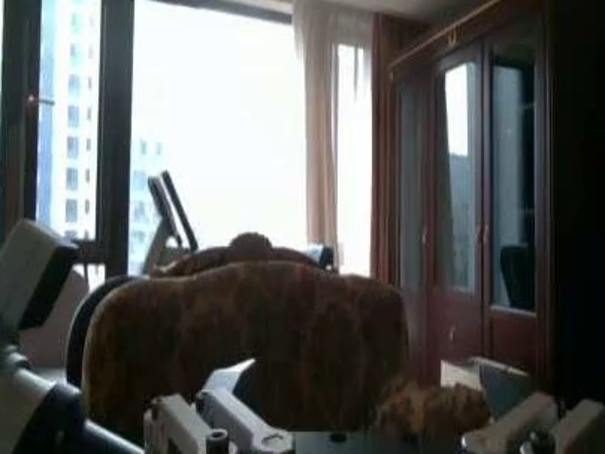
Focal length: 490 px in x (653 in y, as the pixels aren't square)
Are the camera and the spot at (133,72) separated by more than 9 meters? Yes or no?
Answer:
No
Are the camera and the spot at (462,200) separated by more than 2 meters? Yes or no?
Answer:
Yes
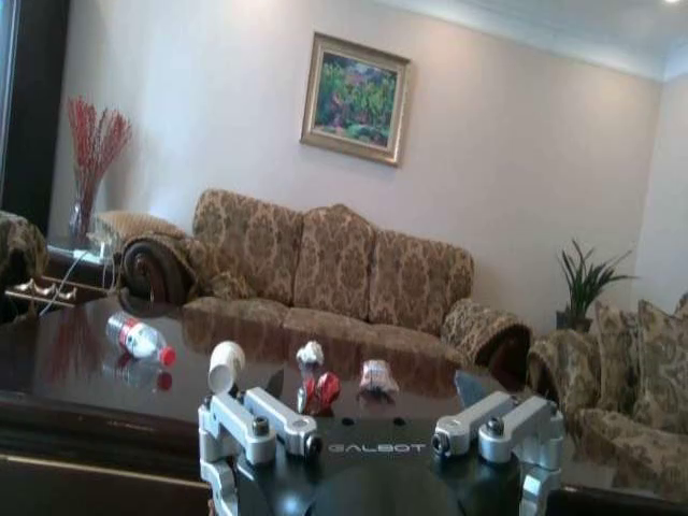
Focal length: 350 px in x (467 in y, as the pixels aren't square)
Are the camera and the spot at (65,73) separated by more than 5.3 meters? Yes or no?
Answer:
No
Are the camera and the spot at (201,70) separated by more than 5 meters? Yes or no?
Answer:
No
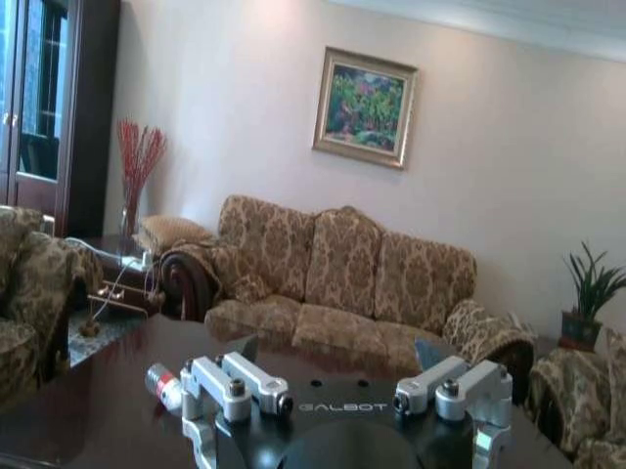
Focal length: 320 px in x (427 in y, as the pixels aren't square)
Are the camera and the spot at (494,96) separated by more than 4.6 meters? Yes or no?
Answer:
No
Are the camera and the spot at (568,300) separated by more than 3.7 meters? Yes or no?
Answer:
No
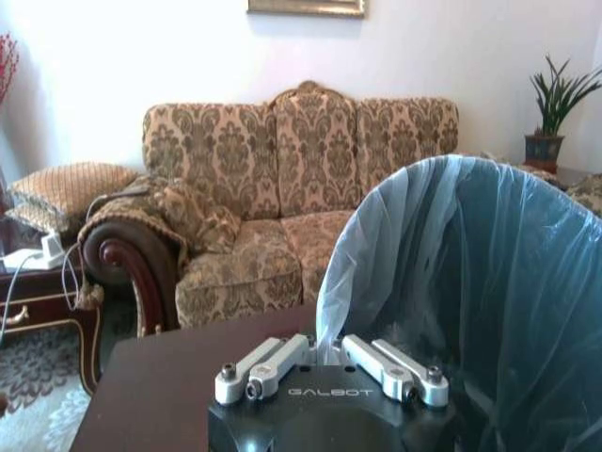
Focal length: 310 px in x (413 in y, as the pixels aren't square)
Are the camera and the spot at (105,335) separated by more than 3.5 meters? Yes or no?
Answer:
No
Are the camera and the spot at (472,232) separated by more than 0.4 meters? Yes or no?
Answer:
No
